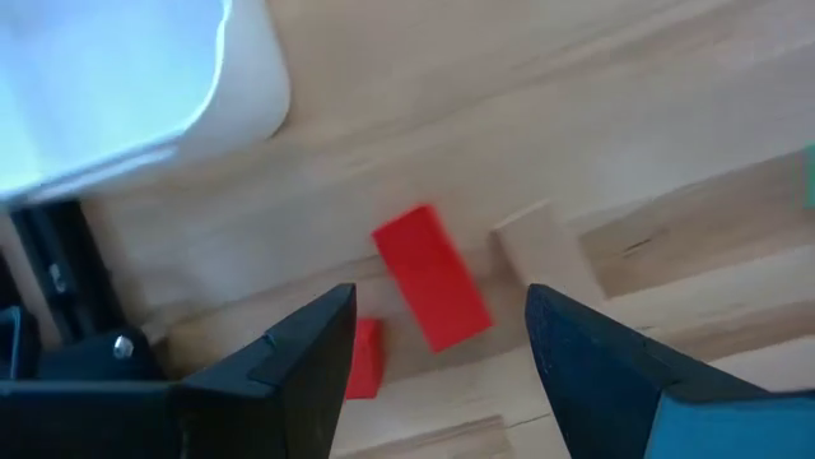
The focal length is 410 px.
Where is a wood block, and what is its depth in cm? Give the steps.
Position in the image: (539, 242)
Edge pixels: (519, 279), (579, 248)
Span in pixels = sqrt((579 - 519)**2 + (279 - 248)**2) = 68 px
Real span ~ 3.2 cm
Depth = focal length * real span / span in pixels = 410 * 3.2 / 68 = 19.3 cm
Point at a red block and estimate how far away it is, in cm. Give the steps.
Position in the image: (423, 260)
Edge pixels: (399, 216), (464, 338)
Span in pixels = sqrt((464 - 399)**2 + (338 - 216)**2) = 138 px
Real span ~ 6.2 cm
Depth = focal length * real span / span in pixels = 410 * 6.2 / 138 = 18.4 cm
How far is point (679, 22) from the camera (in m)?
0.183
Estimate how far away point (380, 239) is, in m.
0.184
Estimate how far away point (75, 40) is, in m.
0.205
